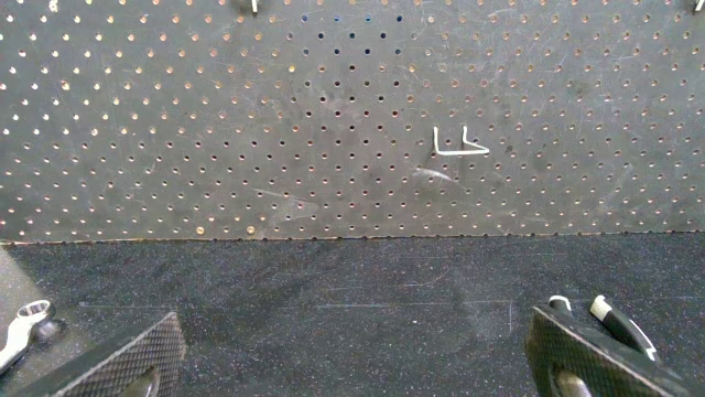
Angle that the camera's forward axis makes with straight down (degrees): 58 deg
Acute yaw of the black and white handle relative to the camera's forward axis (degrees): 13 deg
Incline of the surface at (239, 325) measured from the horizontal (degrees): 0 deg
